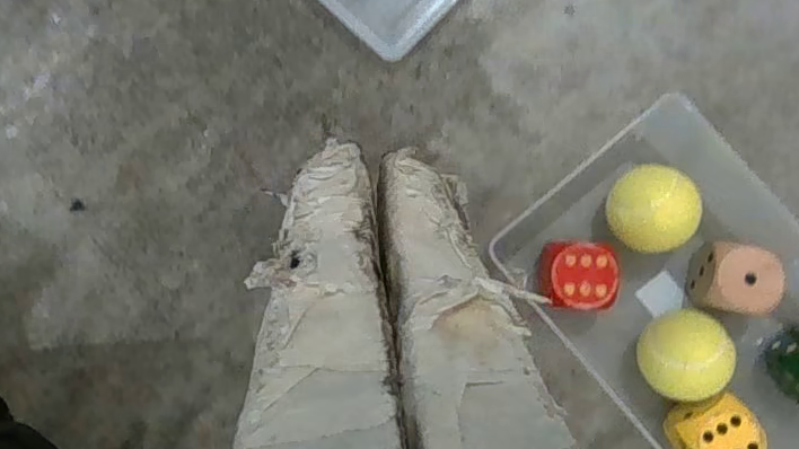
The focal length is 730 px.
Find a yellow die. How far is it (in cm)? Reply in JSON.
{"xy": [716, 431], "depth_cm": 49.4}
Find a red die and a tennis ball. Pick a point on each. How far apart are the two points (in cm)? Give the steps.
Red die: at (574, 265), depth ≈ 51.0 cm
Tennis ball: at (655, 203), depth ≈ 50.1 cm
Difference across the image ≈ 6.8 cm
Depth difference = 51.0 - 50.1 = 0.9 cm
Distance = √(difference across the image² + depth difference²) = √(6.8² + 0.9²) = 6.9 cm
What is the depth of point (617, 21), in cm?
57.5
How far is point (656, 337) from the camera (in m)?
0.51
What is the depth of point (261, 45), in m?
0.60
